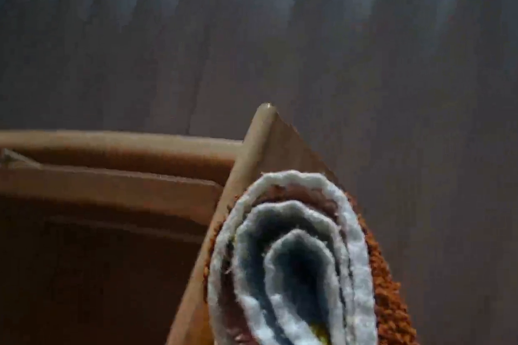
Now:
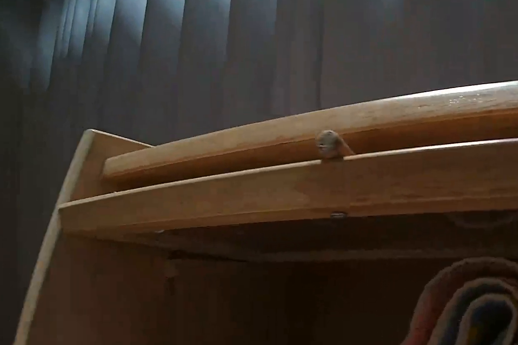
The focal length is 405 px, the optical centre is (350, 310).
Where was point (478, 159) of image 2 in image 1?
[52, 176]
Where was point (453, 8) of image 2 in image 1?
[330, 32]
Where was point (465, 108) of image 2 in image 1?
[81, 145]
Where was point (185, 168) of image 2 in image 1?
out of view
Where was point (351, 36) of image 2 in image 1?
[239, 36]
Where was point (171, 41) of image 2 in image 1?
[85, 4]
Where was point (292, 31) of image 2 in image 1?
[189, 20]
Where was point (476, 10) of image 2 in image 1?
[349, 37]
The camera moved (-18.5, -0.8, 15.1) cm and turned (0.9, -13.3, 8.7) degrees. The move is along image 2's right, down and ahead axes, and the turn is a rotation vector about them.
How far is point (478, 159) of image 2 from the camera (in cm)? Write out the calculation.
In image 1: (52, 176)
Lens distortion: too large to triangulate
Depth: about 12.8 cm
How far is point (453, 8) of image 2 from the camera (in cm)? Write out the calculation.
In image 1: (330, 32)
Lens distortion: too large to triangulate
Depth: about 95.8 cm
